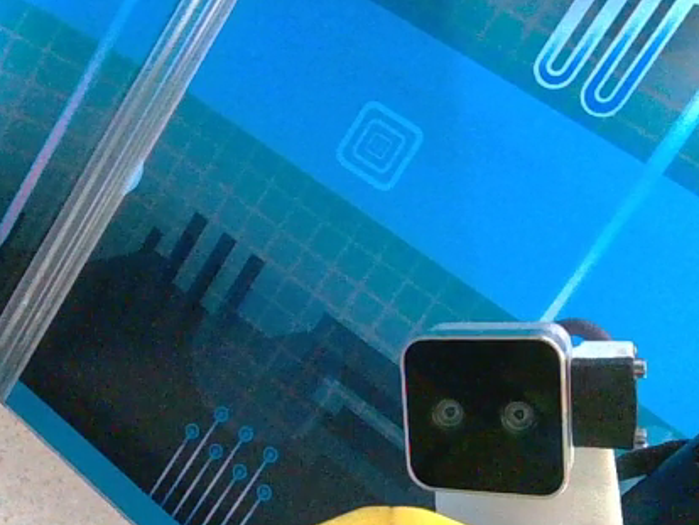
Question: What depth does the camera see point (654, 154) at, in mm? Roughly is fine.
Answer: 610

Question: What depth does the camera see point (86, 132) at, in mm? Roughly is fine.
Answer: 748

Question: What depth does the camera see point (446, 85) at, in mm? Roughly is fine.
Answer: 679

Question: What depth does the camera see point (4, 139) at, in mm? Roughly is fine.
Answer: 668

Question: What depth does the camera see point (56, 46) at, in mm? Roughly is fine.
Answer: 658

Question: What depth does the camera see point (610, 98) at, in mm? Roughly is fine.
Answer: 626

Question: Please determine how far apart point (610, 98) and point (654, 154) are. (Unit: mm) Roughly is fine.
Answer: 68

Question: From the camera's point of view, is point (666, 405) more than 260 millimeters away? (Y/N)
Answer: Y

